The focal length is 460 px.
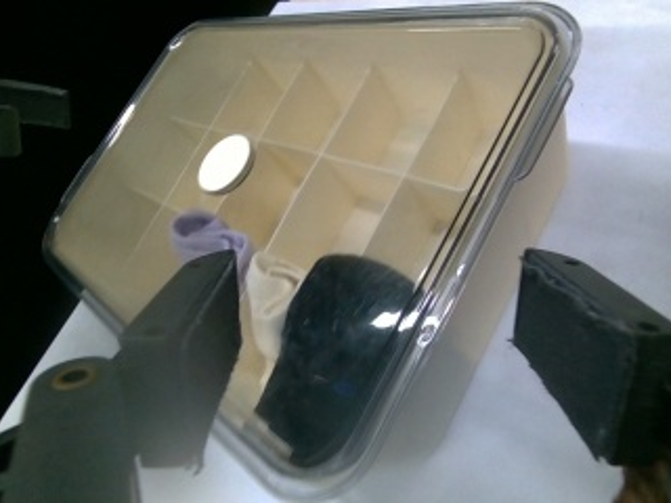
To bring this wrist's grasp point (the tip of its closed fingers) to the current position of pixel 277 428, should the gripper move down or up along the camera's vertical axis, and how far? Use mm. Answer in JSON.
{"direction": "down", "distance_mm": 62}

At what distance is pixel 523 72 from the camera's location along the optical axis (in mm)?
203

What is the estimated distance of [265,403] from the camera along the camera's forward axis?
189 millimetres

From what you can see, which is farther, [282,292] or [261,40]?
[261,40]

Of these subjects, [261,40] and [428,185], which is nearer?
[428,185]

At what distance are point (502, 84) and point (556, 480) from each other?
176mm

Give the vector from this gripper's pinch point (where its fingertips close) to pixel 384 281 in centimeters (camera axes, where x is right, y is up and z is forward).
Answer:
(0.9, -0.5, 6.1)

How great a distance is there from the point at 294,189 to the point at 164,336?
261 mm

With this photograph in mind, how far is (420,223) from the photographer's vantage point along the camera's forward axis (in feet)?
0.780

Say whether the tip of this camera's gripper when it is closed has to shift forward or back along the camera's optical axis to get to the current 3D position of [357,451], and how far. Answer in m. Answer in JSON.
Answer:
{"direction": "forward", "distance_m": 0.035}

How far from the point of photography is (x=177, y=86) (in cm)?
35.3

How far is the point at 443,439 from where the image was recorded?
20.8 cm

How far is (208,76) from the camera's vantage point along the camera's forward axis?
0.364m

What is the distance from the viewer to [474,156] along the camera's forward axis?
25.0 cm

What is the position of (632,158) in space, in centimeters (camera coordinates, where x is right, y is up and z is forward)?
(14.0, 4.4, 21.3)

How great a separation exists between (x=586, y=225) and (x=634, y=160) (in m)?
0.038

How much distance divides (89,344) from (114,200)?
12.9 centimetres

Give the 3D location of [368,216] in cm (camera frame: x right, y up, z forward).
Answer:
(2.0, 2.1, 27.8)

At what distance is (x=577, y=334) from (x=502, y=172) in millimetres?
97

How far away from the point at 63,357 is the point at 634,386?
432mm

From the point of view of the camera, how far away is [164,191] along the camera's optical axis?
0.358 meters

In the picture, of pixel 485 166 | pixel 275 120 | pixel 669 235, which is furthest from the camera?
pixel 275 120

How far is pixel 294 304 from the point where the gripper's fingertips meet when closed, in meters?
0.072

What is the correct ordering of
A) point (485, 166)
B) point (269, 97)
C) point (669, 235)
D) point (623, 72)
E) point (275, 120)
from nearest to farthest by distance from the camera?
point (485, 166) → point (669, 235) → point (623, 72) → point (275, 120) → point (269, 97)

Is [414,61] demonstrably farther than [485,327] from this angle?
Yes

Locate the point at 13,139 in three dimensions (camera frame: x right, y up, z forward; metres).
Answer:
(-0.157, 0.055, 0.221)

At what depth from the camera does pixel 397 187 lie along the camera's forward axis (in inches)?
8.53
